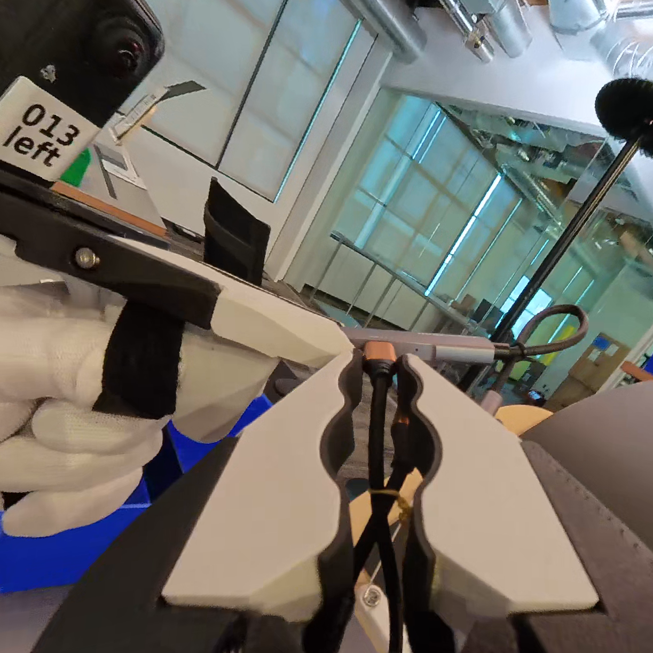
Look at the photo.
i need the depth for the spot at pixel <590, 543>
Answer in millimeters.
61 millimeters
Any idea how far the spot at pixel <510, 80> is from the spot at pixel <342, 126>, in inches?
82 inches
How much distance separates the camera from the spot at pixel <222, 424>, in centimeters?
16 centimeters
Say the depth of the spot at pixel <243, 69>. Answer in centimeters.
489 centimeters
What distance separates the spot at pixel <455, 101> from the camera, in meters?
4.18 meters
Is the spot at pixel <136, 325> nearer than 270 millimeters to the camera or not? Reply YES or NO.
YES
